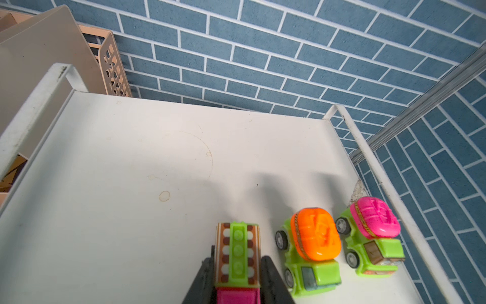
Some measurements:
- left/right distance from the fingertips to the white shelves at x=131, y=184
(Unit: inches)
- left 3.2 inches
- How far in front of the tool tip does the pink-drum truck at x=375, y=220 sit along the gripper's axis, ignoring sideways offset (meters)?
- 0.030 meters
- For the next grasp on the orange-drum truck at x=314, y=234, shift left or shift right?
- right
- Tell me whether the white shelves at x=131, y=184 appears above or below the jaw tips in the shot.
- above
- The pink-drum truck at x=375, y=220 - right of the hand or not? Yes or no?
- yes
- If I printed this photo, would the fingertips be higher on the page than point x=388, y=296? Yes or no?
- yes
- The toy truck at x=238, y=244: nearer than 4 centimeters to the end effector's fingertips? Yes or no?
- yes
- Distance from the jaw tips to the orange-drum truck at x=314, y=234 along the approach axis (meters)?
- 0.011 meters
